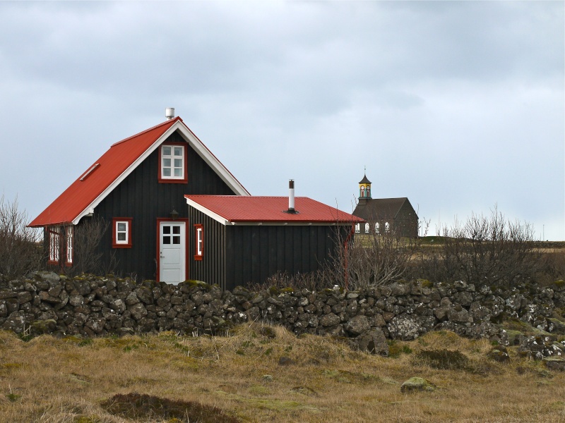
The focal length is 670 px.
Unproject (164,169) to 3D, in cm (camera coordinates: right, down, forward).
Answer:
(-429, -153, 2430)

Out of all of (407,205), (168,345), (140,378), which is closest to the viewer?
(140,378)

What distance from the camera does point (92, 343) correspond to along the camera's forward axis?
45.2 feet

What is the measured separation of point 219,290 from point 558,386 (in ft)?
24.6

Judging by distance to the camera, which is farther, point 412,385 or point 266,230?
point 266,230

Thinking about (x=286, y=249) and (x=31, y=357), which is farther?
(x=286, y=249)

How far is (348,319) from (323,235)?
6487 mm

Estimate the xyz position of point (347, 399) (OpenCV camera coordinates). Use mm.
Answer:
(1024, 2982, 10539)

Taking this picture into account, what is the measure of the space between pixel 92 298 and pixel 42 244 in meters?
17.0

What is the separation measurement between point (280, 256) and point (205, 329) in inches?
260

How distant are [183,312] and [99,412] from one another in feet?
22.8

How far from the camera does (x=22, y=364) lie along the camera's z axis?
38.3 ft

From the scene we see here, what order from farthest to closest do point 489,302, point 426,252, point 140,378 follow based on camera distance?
1. point 426,252
2. point 489,302
3. point 140,378

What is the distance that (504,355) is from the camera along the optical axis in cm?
1416

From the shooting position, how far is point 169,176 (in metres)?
24.3

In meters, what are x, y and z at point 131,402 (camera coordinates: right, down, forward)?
(-2.03, 2.57, 8.92)

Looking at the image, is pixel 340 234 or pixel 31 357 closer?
pixel 31 357

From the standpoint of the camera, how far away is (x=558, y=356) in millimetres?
14602

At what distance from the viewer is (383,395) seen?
1097 cm

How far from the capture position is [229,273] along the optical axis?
805 inches

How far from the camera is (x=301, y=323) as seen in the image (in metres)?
15.6

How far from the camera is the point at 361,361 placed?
13727 millimetres

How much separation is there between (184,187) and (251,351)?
11.8 metres
